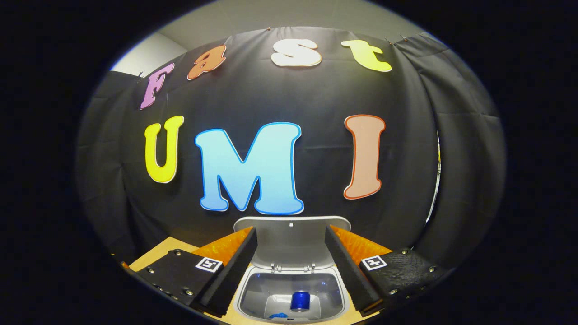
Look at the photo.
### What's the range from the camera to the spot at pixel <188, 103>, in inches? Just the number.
15.4

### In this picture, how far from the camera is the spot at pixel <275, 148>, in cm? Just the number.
38.1

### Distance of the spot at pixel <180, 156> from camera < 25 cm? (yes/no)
No.

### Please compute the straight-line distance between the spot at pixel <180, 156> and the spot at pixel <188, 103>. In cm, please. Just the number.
23.0

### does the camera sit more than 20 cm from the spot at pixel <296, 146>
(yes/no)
Yes.

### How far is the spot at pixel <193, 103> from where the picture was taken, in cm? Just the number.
39.0

